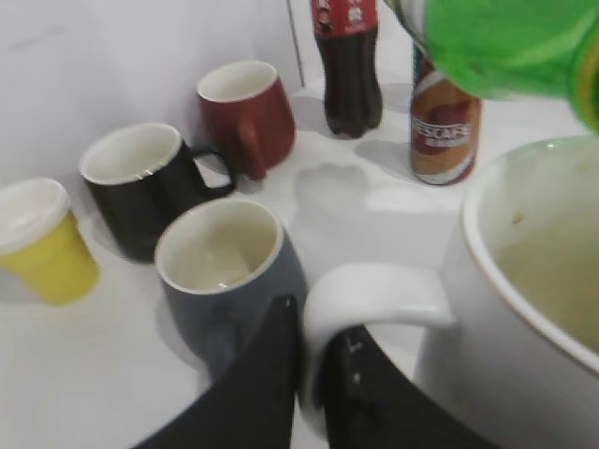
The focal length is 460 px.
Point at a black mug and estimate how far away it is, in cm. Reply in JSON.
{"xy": [141, 182], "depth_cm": 34.4}
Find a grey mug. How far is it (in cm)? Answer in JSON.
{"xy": [225, 272], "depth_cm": 33.4}
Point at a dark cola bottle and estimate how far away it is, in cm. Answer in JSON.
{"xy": [348, 65], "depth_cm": 42.7}
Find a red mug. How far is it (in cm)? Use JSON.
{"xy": [248, 112], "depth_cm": 41.0}
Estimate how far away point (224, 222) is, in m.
0.314
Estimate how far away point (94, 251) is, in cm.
41.6
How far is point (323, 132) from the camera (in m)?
0.499
